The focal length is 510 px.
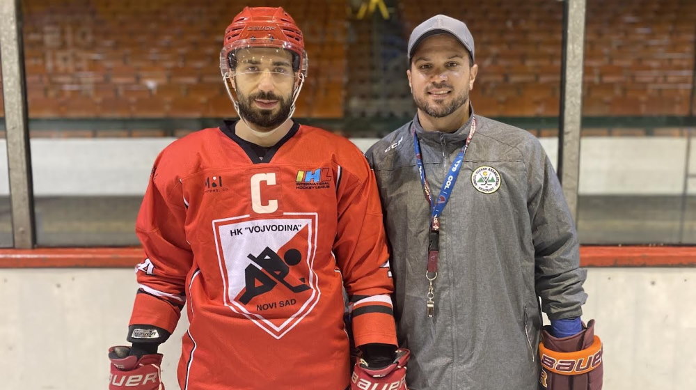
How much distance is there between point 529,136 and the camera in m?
1.40

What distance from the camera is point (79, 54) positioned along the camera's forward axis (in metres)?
2.95

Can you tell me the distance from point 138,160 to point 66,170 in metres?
0.37

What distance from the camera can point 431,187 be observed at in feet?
4.45

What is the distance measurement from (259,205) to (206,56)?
2.31 m

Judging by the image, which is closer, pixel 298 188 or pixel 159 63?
pixel 298 188

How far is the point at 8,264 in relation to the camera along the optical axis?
2215 millimetres

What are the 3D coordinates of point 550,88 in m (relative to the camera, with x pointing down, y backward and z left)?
(-0.52, -2.50, -1.00)

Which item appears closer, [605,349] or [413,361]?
[413,361]

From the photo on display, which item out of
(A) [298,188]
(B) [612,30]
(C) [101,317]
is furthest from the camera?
(B) [612,30]

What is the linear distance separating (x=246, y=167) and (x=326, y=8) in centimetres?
160

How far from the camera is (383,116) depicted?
8.52ft

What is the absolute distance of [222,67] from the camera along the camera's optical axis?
1.40 metres

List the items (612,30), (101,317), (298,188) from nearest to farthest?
1. (298,188)
2. (101,317)
3. (612,30)

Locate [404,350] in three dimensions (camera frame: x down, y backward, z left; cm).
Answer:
(42, -136, -15)

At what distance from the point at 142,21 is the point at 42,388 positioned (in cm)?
209

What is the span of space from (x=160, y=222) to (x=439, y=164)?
79 centimetres

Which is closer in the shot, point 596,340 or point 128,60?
point 596,340

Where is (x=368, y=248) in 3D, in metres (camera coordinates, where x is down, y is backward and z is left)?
(0.14, -1.34, -0.05)

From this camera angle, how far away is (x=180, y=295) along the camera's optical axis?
1.48 meters

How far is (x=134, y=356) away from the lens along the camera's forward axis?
55.1 inches

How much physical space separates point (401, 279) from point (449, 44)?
2.13ft

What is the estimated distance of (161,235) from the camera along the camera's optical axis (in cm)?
141
